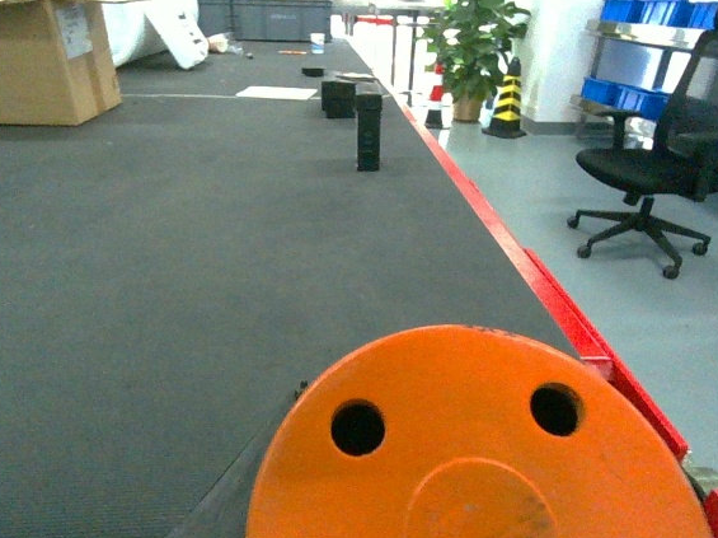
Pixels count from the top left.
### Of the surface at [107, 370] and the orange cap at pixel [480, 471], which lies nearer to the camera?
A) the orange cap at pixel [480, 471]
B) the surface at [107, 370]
A)

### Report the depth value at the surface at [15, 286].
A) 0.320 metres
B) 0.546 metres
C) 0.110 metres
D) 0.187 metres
B)

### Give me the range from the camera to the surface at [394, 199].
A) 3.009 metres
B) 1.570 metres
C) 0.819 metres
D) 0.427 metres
C)

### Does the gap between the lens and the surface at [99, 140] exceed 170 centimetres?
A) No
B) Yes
A)

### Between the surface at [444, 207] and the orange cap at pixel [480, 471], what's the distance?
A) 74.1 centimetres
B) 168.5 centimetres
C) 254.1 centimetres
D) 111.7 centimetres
A)

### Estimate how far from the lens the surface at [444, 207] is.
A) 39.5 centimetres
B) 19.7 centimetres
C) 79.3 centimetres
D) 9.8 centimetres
C)

